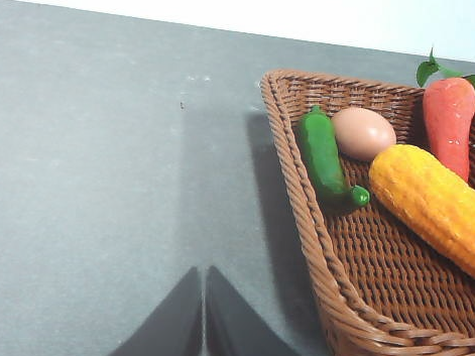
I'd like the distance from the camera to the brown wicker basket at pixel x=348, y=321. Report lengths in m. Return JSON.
{"value_m": 0.191}
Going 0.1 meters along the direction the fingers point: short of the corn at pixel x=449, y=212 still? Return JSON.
{"value": true}
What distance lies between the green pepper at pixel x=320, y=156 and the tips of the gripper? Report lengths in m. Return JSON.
{"value_m": 0.253}
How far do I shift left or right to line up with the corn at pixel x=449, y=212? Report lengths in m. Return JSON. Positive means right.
{"right_m": 0.155}
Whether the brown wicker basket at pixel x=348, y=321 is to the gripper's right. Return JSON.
{"value": true}
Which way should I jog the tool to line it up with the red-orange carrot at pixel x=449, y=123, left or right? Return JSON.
{"value": "right"}
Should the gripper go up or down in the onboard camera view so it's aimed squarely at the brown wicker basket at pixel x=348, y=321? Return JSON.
{"value": "down"}
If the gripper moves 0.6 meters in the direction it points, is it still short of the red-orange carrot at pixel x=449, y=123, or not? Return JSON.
{"value": false}
